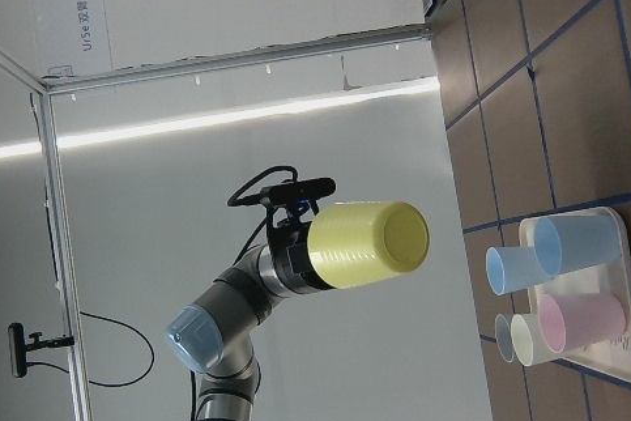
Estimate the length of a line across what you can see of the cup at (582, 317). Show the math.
Actual size ≈ 6.4 cm
Opposite edges: (582, 295), (583, 346)
Size in pixels = √((583 - 582)² + (346 - 295)²) = 51 px
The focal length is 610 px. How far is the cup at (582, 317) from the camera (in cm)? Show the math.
Distance from the camera = focal length × actual size / size in pixels = 610 × 6.4 / 51 = 76.5 cm
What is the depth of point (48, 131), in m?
1.436
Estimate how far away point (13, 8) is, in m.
2.789
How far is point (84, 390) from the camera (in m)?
1.428
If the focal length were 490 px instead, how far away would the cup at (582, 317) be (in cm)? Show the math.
Distance from the camera = focal length × actual size / size in pixels = 490 × 6.4 / 51 = 61.5 cm
